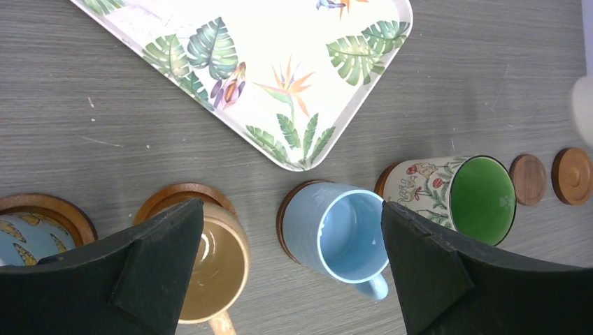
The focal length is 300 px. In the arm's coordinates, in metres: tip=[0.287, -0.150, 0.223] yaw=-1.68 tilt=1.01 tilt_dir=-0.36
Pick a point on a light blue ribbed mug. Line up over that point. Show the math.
Light blue ribbed mug: pixel (354, 259)
Going straight down, the gripper lands at: (227, 200)
Error right in the image ≈ 0.136 m
Error up in the image ≈ -0.068 m
Image right, in the arm's axes = (cos(yaw), sin(yaw)) = (cos(-1.68), sin(-1.68)) = (-0.109, -0.994)
Image up, in the arm's axes = (-sin(yaw), cos(yaw)) = (0.994, -0.109)
Move = error right × image right + error up × image up = 0.136 × (-0.109, -0.994) + (-0.068) × (0.994, -0.109) = (-0.082, -0.128) m
New position = tip + move = (0.287, -0.150) + (-0.082, -0.128) = (0.205, -0.278) m
Length of the move = √((-0.082)² + (-0.128)²) = 0.152 m
Lined up to begin with (within 0.02 m)? 0.152 ≥ 0.02, so no
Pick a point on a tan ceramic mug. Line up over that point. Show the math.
Tan ceramic mug: pixel (221, 265)
Going straight down, the gripper lands at: (227, 200)
Error right in the image ≈ -0.013 m
Error up in the image ≈ -0.059 m
Image right, in the arm's axes = (cos(yaw), sin(yaw)) = (cos(-1.68), sin(-1.68)) = (-0.109, -0.994)
Image up, in the arm's axes = (-sin(yaw), cos(yaw)) = (0.994, -0.109)
Move = error right × image right + error up × image up = -0.013 × (-0.109, -0.994) + (-0.059) × (0.994, -0.109) = (-0.057, 0.019) m
New position = tip + move = (0.287, -0.150) + (-0.057, 0.019) = (0.230, -0.131) m
Length of the move = √((-0.057)² + 0.019²) = 0.060 m
Lined up to begin with (within 0.02 m)? 0.060 ≥ 0.02, so no
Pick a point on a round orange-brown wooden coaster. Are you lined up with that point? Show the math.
Round orange-brown wooden coaster: pixel (44, 205)
Going straight down, the gripper lands at: (227, 200)
Error right in the image ≈ -0.166 m
Error up in the image ≈ -0.003 m
Image right, in the arm's axes = (cos(yaw), sin(yaw)) = (cos(-1.68), sin(-1.68)) = (-0.109, -0.994)
Image up, in the arm's axes = (-sin(yaw), cos(yaw)) = (0.994, -0.109)
Move = error right × image right + error up × image up = -0.166 × (-0.109, -0.994) + (-0.003) × (0.994, -0.109) = (0.015, 0.165) m
New position = tip + move = (0.287, -0.150) + (0.015, 0.165) = (0.302, 0.015) m
Length of the move = √(0.015² + 0.165²) = 0.166 m
Lined up (within 0.02 m)? 0.166 ≥ 0.02, so no
